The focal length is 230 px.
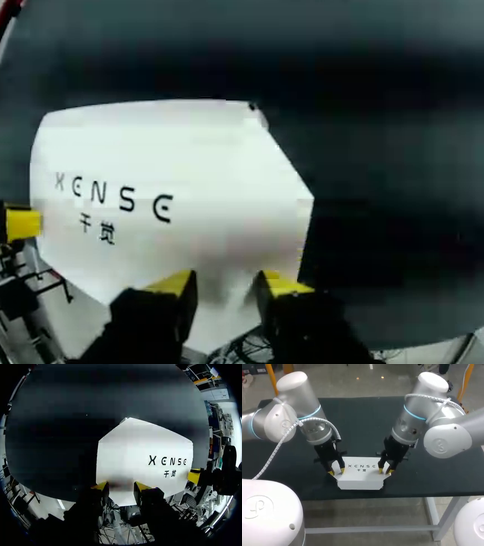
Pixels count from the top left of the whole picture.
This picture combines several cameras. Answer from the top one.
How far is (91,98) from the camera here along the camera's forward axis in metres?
0.187

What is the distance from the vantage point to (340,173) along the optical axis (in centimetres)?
13.6

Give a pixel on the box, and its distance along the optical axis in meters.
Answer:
(165, 197), 0.125 meters

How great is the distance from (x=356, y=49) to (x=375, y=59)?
0.015m

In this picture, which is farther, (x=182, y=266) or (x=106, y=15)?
(x=106, y=15)

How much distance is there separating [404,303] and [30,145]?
1.504 feet

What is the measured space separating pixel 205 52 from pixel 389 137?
0.142 metres

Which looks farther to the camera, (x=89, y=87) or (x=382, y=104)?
(x=89, y=87)

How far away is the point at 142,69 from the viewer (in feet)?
0.556

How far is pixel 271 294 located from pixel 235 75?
0.445 ft

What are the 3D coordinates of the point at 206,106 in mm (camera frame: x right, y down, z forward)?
(-19, -40, 120)

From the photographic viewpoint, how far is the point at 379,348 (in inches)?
5.14

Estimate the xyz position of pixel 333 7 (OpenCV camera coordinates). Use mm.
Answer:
(71, -128, 128)

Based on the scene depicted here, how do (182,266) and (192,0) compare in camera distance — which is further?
(192,0)

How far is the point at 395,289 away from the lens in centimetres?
12.8

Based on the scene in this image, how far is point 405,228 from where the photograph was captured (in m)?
0.126

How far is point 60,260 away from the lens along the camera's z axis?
0.510 feet

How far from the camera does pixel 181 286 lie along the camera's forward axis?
87mm
